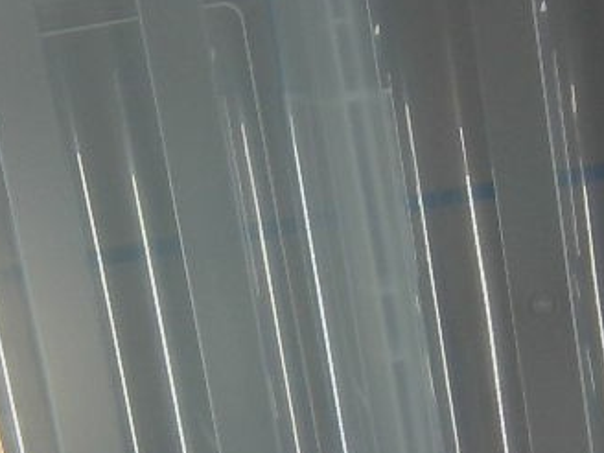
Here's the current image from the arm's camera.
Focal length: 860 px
The distance between the lens and point x=411, y=59 is 12.7 inches.
In this image, the depth of point x=580, y=304 is roughly 13.3 inches.
Point x=113, y=45 has a depth from the camera of 12.4 inches.
From the viewpoint of this photo, point x=127, y=24 is 12.4 inches away.
